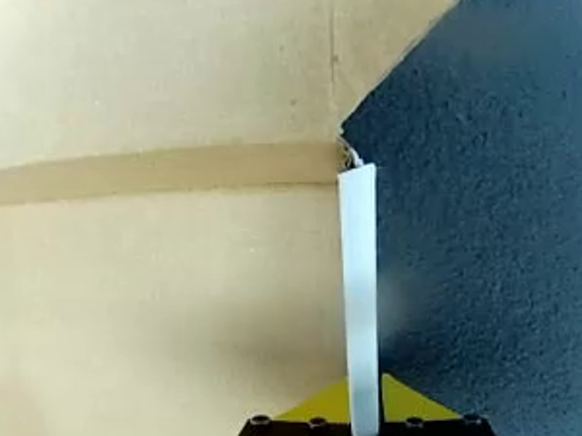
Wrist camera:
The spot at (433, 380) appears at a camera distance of 4.0 in.
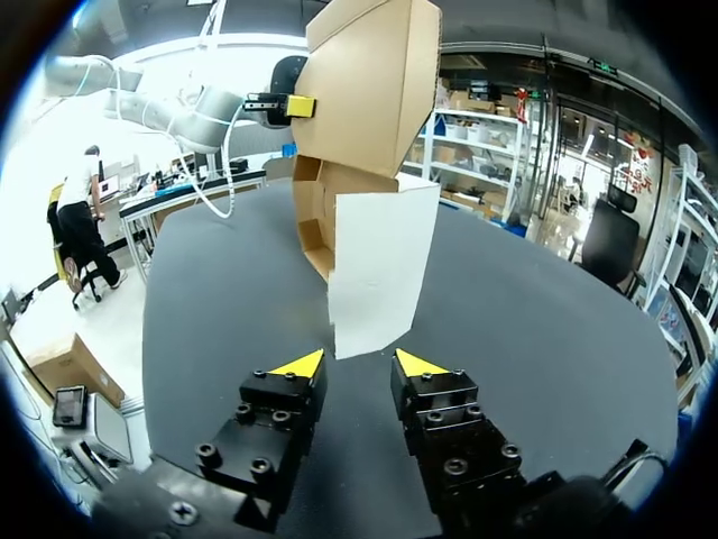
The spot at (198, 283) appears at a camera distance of 10.1 in.
